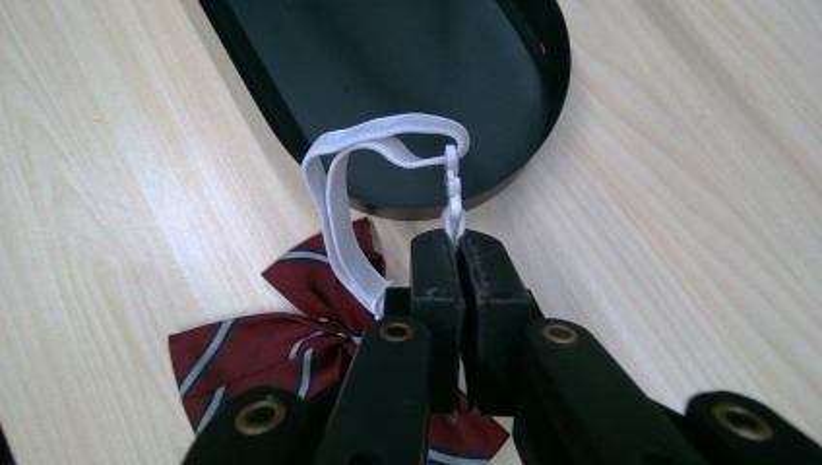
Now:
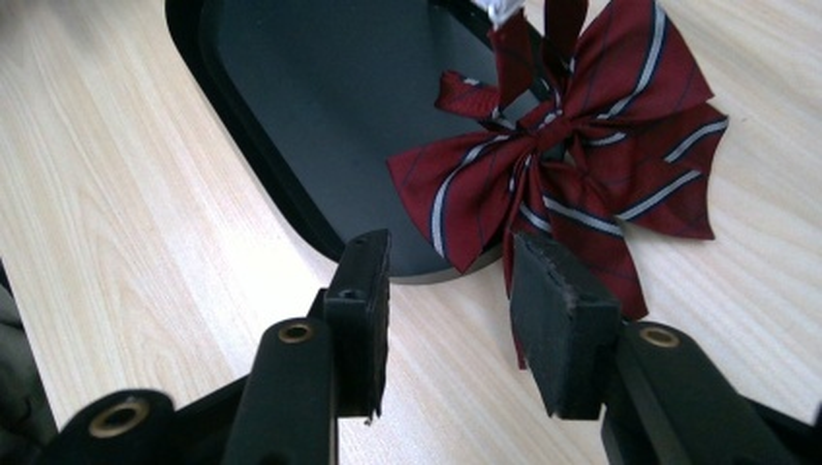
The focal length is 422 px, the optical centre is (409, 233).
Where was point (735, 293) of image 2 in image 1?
[669, 261]
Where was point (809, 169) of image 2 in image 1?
[740, 167]
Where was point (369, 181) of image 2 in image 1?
[357, 109]
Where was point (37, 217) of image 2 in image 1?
out of view
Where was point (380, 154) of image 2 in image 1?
[372, 83]
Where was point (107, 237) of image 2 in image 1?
[37, 120]
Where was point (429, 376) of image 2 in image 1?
hidden
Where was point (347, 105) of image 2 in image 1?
[343, 26]
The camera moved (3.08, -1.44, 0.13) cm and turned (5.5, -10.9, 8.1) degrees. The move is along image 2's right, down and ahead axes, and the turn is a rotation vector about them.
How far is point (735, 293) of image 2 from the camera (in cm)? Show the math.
In image 1: (669, 261)
Lens distortion: small
Corrected for the turn = (669, 261) rotated by (-5.5, 10.9, -8.1) degrees = (803, 260)
Shift in x = 803 - 735 = 68 px
Pixels from centre = 803 - 409 = 394 px
Depth = (focal length * move right - pixels from centre * move ahead) / shift = (422 * 3.08 - 394 * 0.13) / 68 = (1299.76 - 51.22) / 68 = 1248.54 / 68 = 18.4 cm
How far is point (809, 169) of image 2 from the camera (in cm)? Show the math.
In image 1: (740, 167)
Lens distortion: small
Corrected for the turn = (740, 167) rotated by (-5.5, 10.9, -8.1) degrees = (873, 139)
Shift in x = 873 - 809 = 64 px
Pixels from centre = 873 - 409 = 464 px
Depth = (focal length * move right - pixels from centre * move ahead) / shift = (422 * 3.08 - 464 * 0.13) / 64 = (1299.76 - 60.32) / 64 = 1239.44 / 64 = 19.4 cm
